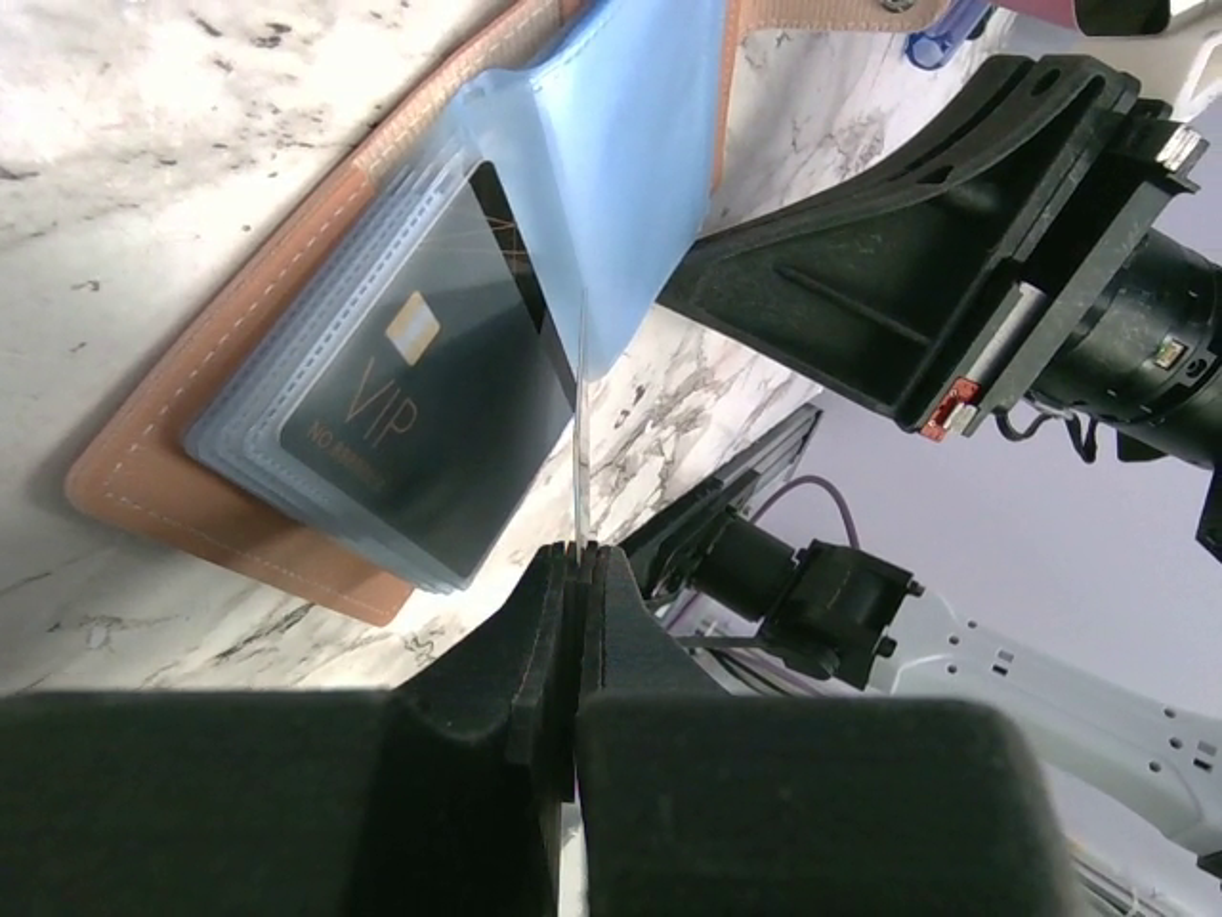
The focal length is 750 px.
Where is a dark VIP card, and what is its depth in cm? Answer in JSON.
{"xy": [440, 409], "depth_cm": 13.4}
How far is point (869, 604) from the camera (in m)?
0.481
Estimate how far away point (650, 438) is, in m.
0.317
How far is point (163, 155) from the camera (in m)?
0.084
